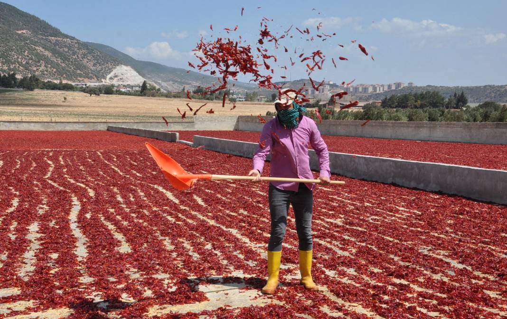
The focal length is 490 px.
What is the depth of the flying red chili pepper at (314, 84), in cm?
675.4
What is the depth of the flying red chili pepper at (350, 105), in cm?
697.3
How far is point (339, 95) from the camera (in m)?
6.83
